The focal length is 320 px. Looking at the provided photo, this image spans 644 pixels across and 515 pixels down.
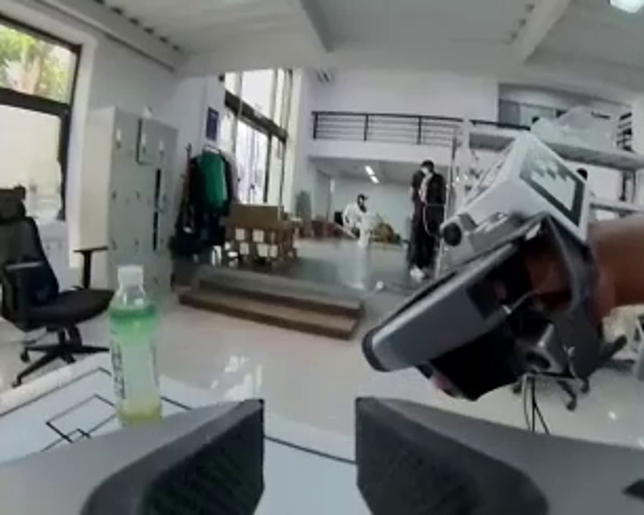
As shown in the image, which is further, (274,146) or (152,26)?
(274,146)

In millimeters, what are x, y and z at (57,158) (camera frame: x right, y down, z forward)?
(-2531, -950, 2383)

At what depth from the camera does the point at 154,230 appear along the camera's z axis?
3021 mm

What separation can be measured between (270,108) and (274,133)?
464 mm

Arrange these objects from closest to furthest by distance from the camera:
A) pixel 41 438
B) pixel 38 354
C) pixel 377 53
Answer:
pixel 41 438, pixel 38 354, pixel 377 53

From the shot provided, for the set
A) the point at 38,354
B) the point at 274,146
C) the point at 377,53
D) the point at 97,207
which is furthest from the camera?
the point at 274,146

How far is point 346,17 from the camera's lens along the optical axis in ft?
8.153

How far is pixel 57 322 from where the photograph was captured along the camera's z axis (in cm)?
130.5

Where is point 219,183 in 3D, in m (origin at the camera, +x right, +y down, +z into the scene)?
(-1.321, -0.960, 3.903)

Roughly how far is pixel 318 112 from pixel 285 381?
203.52 inches

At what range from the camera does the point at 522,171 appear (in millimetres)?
174

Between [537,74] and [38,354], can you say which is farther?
[537,74]

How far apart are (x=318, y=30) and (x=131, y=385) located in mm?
3141

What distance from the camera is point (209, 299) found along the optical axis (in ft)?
10.411

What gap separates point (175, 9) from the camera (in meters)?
2.315

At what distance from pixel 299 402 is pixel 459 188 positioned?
1.950 m

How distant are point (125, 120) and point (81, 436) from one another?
114.03 inches

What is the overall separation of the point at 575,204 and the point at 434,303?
0.387 ft

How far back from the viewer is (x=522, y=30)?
2.159 meters

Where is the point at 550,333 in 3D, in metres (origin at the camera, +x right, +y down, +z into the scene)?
(0.141, 0.047, 0.172)

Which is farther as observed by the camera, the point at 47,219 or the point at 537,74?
the point at 537,74

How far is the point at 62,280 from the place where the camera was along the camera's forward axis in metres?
2.044

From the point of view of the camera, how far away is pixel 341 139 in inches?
225.50
